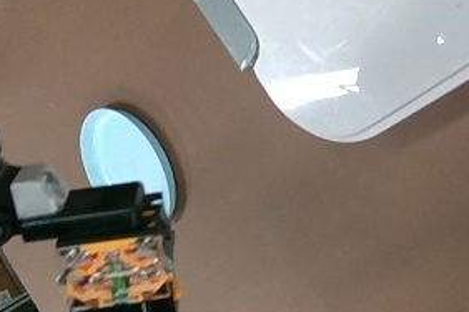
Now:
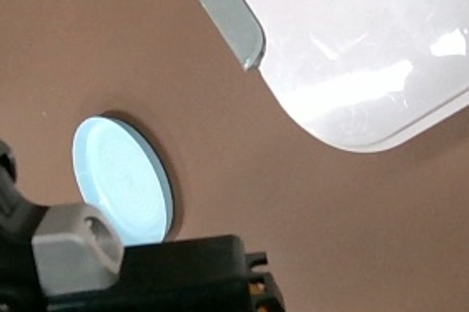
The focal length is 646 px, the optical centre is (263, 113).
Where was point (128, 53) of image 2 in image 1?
[132, 50]
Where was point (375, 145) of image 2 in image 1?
[354, 135]
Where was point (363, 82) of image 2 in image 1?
[343, 81]
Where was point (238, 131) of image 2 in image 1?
[236, 122]
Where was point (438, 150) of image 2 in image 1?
[416, 137]
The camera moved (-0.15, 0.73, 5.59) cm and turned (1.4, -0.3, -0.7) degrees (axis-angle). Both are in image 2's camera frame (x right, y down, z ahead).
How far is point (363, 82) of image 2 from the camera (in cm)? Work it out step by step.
Same point in image 1: (343, 81)
Lens distortion: small
Corrected for the turn = (343, 81) rotated by (-1.4, 0.3, 0.7) degrees = (347, 98)
Shift in x = 347 - 363 = -16 px
Pixels from centre = 347 - 263 = 84 px
Depth = (focal length · move right - pixels from centre · move ahead) / shift = (646 · (-0.15) - 84 · 5.59) / (-16) = (-96.9 - 469.56) / (-16) = -566.46 / (-16) = 35.4 cm
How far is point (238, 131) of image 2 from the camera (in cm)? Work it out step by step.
Same point in image 1: (236, 122)
Lens distortion: small
Corrected for the turn = (236, 122) rotated by (-1.4, 0.3, 0.7) degrees = (239, 137)
Shift in y = 137 - 131 = 6 px, too small to triangulate
Estimated depth ≈ 66.5 cm
